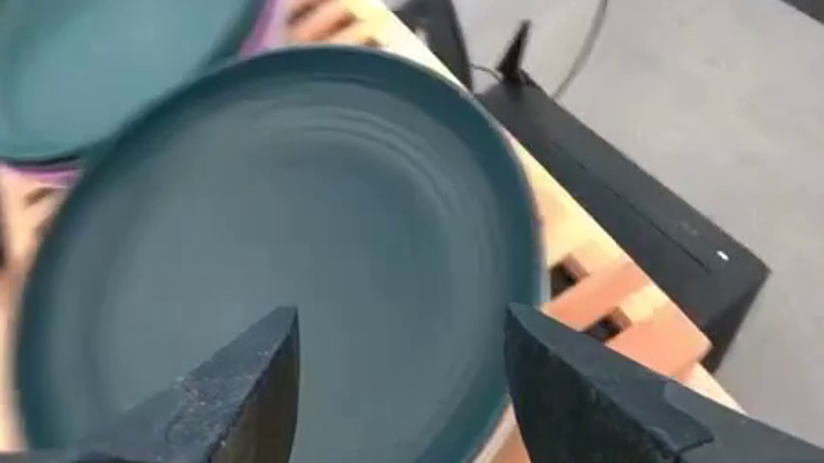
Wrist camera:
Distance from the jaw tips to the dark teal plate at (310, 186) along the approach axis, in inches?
5.6in

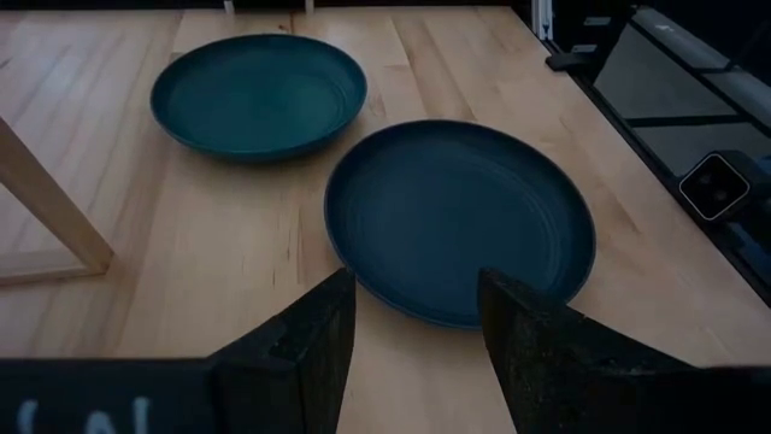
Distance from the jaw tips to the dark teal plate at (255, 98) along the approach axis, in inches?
12.5in

